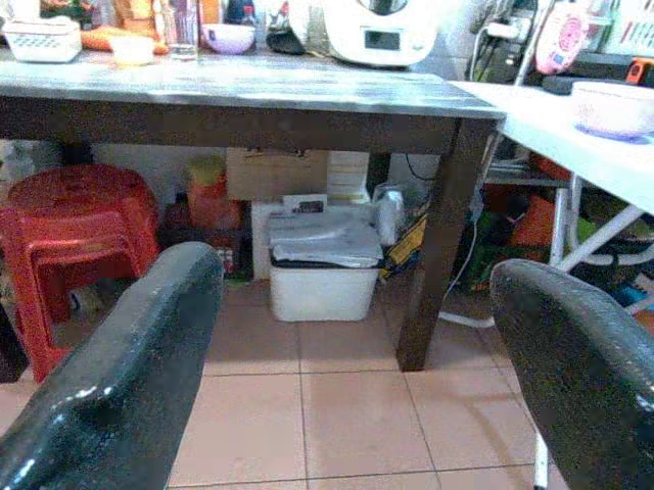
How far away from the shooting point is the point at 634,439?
2.31 inches

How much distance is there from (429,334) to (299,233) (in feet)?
1.41

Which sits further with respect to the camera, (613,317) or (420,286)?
(420,286)

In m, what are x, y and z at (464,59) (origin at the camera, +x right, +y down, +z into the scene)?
(0.425, -0.593, 1.330)

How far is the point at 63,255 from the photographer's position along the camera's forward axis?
0.80m

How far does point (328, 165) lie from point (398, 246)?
0.32 meters

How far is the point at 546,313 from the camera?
0.262 feet

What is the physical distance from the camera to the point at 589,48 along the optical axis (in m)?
1.03

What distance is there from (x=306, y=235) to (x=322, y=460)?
0.55 metres

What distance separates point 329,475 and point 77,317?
2.662ft

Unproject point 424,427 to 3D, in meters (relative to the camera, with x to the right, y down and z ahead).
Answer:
(0.214, 0.425, 0.958)

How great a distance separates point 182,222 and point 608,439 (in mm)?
1311

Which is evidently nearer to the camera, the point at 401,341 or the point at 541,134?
the point at 541,134

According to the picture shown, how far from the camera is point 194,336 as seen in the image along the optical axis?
8.2 cm

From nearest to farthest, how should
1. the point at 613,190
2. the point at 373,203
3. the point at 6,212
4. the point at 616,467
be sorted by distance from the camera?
the point at 616,467
the point at 613,190
the point at 6,212
the point at 373,203

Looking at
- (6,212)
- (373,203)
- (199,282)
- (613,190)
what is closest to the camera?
(199,282)

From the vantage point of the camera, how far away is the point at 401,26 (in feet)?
3.31

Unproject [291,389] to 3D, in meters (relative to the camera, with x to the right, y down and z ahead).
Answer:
(-0.099, 0.356, 1.015)

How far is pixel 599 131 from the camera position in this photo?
60.4 cm

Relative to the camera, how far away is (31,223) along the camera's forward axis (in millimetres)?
775

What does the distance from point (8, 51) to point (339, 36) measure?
694mm

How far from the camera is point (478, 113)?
71.4 centimetres

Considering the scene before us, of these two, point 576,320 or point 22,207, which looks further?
point 22,207
